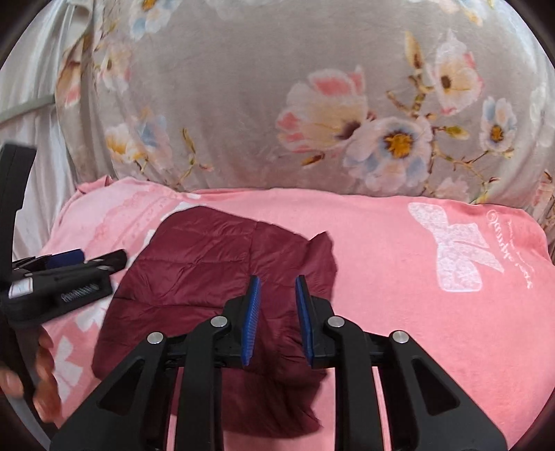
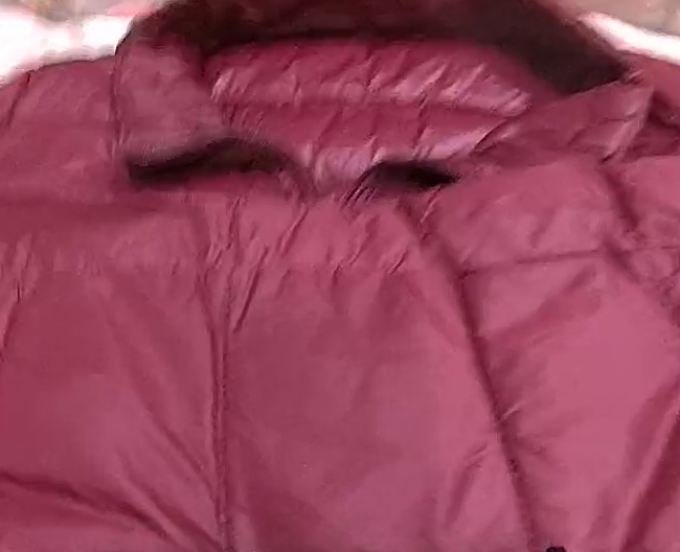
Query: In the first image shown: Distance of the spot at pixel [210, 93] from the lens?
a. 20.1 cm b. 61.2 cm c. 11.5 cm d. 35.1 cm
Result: d.
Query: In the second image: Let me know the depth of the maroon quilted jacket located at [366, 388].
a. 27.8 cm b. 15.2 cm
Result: b.
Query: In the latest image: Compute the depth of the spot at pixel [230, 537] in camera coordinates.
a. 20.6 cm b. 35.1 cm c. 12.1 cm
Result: c.
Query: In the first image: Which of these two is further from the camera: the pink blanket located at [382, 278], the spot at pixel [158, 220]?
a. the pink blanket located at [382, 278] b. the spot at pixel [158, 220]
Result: b.
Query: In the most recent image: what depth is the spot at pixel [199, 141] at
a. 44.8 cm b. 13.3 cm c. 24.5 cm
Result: c.
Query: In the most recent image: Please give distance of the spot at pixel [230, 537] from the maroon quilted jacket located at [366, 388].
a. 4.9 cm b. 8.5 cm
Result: a.
